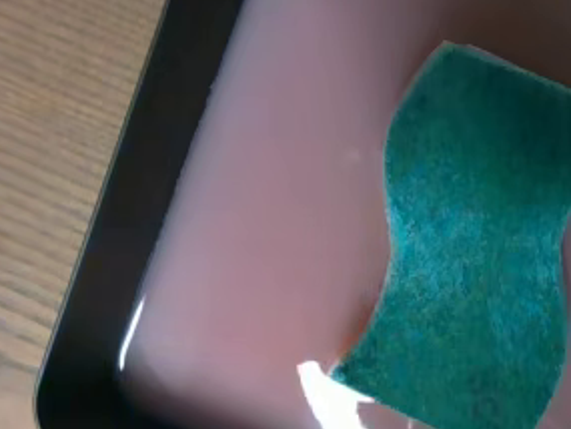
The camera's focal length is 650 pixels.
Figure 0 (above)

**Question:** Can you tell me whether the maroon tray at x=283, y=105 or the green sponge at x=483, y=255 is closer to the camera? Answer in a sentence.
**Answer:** The green sponge is nearer.

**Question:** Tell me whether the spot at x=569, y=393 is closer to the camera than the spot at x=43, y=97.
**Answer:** yes

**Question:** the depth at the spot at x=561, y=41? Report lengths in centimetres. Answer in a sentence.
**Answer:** It's 20.4 cm away.

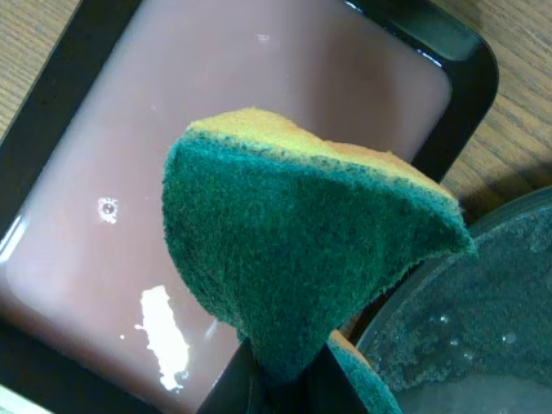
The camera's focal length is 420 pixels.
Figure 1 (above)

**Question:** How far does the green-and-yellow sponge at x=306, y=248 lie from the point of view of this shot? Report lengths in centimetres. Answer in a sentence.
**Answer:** I'd estimate 7.3 cm.

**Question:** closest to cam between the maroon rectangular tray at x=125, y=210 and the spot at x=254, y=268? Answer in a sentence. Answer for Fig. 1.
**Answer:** The spot at x=254, y=268 is nearer the lens.

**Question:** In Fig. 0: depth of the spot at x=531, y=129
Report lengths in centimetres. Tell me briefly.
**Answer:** Close to 18.4 cm.

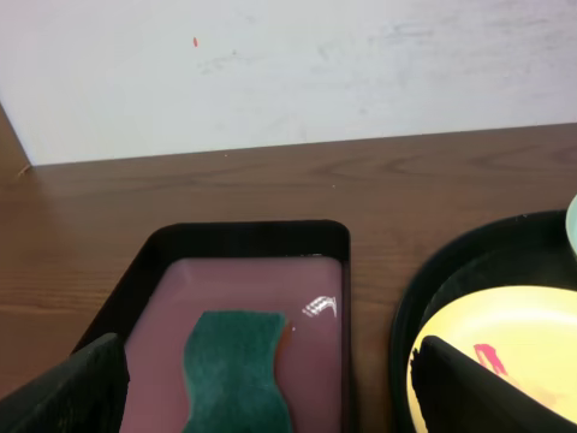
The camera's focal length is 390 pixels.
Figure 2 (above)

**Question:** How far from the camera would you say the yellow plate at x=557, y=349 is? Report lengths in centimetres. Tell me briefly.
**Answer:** 26.2 cm from the camera.

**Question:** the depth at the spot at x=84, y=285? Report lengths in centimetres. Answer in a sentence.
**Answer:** It's 37.8 cm away.

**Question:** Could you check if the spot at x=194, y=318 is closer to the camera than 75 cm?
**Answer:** yes

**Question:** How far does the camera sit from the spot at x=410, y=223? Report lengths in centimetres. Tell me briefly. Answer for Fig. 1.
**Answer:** Roughly 7.5 cm.

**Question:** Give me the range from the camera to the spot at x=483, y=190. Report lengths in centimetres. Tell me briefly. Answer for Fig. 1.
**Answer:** Approximately 24.4 cm.

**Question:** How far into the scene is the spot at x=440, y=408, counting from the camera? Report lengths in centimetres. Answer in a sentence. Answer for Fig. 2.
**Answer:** The depth is 8.5 cm.

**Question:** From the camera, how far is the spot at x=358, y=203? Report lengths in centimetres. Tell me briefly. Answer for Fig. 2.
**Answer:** Depth: 44.8 cm.

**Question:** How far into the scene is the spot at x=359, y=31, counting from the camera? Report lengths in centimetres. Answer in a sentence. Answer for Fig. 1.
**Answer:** It's about 23.0 cm away.

